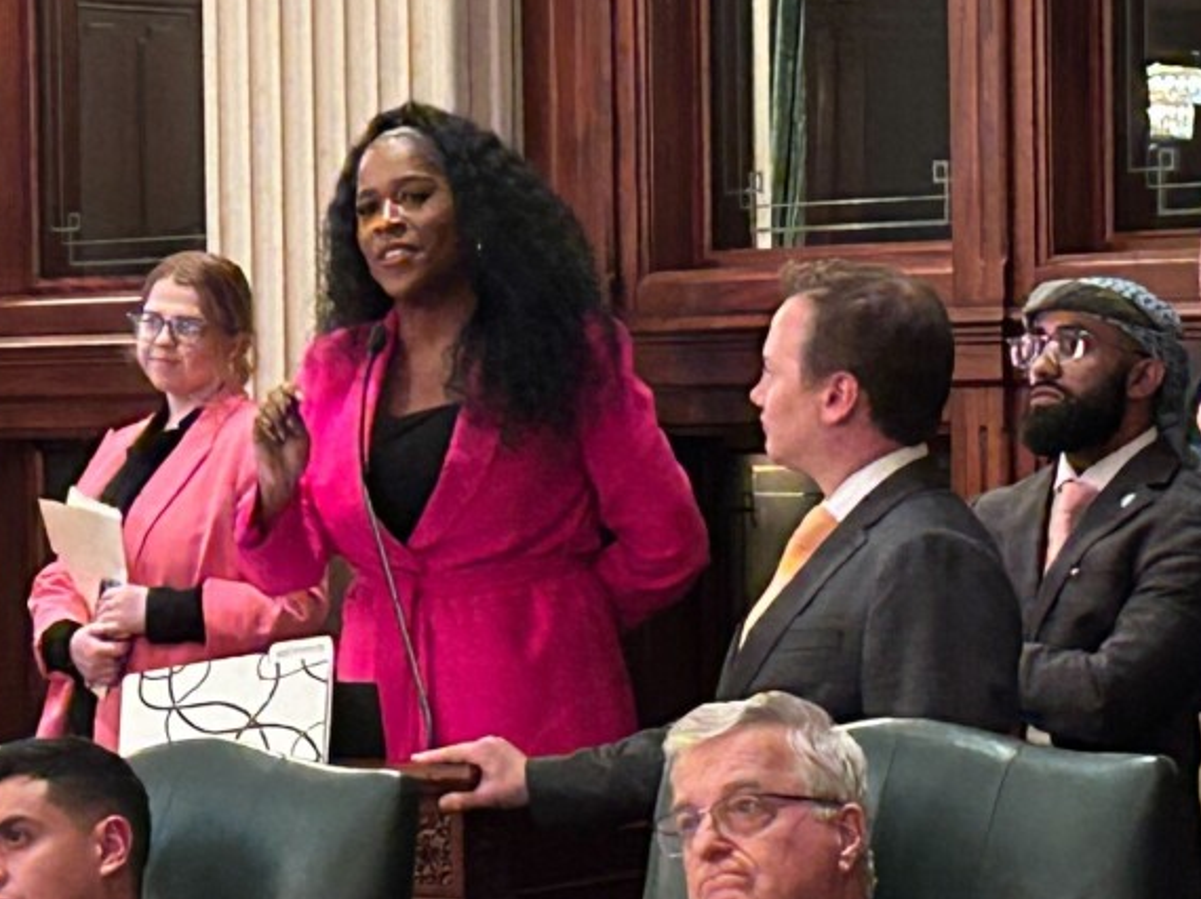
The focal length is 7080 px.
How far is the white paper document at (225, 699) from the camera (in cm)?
894.5
